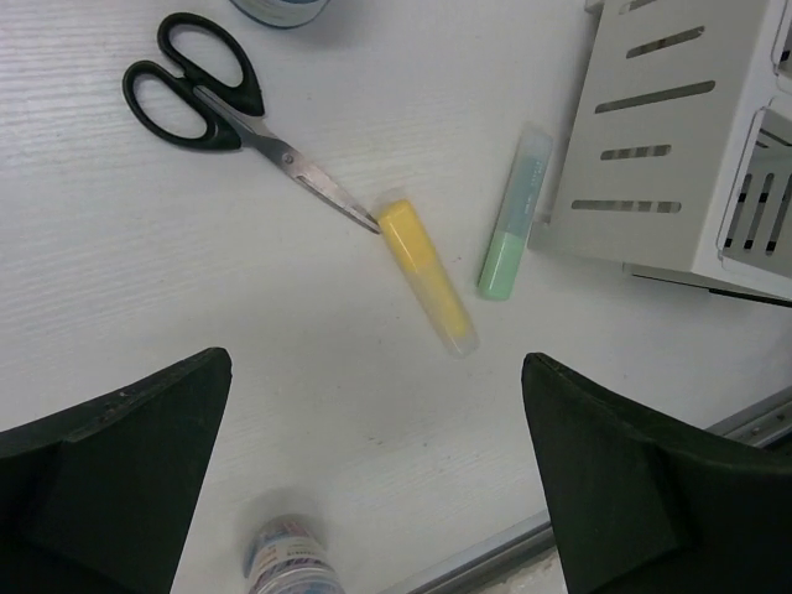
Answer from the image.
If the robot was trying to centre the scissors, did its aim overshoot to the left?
No

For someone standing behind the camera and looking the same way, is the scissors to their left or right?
Left

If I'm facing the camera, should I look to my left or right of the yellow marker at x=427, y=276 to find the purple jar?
Right

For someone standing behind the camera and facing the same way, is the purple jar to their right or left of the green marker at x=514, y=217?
Left

